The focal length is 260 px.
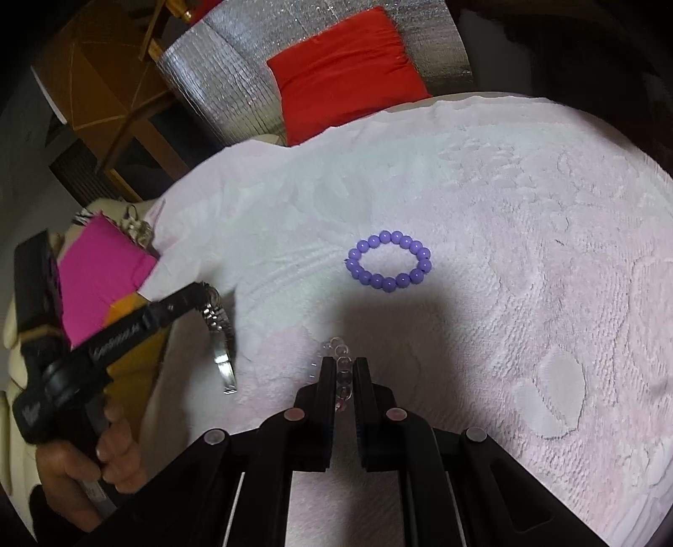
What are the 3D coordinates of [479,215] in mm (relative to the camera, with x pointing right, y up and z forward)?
(105, 61, 169)

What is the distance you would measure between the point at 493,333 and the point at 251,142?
0.657 m

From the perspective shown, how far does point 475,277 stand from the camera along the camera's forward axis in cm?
14.7

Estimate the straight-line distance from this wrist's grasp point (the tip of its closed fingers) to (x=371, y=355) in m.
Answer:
0.027

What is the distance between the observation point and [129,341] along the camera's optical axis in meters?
0.099

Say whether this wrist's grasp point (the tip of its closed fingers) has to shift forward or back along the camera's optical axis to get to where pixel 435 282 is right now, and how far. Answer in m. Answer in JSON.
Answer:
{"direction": "forward", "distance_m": 0.029}

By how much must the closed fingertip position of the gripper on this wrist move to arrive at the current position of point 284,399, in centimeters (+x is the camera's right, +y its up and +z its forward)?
(-3.8, -3.1, 2.9)

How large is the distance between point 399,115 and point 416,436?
1.489ft

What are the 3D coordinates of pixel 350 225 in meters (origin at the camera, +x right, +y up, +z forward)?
(0.008, 0.063, 0.224)

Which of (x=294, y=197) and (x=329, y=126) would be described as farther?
(x=329, y=126)

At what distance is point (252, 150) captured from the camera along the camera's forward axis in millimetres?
518

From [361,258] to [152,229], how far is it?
2.379 ft

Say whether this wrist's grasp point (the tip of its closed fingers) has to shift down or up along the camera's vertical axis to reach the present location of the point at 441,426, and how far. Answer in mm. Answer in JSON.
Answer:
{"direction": "down", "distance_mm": 29}

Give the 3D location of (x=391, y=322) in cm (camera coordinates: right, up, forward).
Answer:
(3.1, -1.6, 15.6)

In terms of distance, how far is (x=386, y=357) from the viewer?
146 mm

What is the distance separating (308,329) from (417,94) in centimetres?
63.5

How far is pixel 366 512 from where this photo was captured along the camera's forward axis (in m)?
0.099

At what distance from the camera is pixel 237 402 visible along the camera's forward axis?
0.174 meters

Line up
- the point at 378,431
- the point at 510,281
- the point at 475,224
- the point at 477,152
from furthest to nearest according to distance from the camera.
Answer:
1. the point at 477,152
2. the point at 475,224
3. the point at 510,281
4. the point at 378,431

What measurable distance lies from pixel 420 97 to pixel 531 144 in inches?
17.31

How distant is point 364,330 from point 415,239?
0.259 ft

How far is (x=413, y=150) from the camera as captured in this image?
0.849 ft

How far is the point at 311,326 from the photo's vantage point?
0.180 m

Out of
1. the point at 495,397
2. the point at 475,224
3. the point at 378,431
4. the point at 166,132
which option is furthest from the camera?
the point at 166,132

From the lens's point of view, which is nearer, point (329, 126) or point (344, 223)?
point (344, 223)

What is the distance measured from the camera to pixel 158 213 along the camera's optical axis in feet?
1.969
